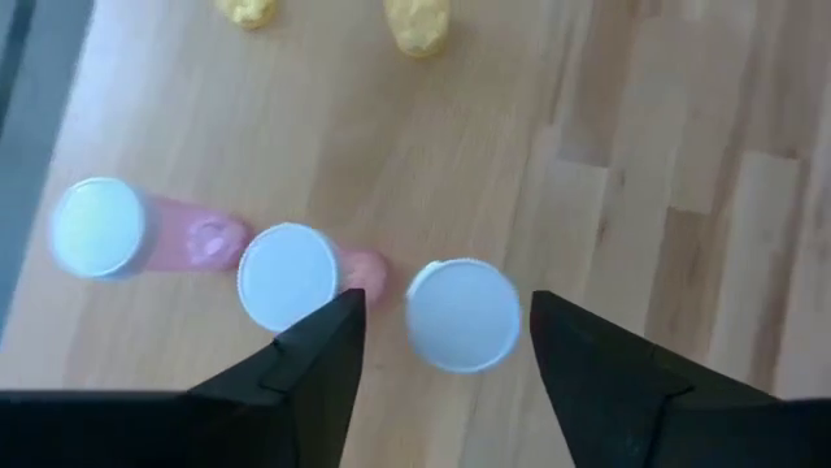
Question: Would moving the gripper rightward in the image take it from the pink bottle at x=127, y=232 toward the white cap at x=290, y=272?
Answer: Yes

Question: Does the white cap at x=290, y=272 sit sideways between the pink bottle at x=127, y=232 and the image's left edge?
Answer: No

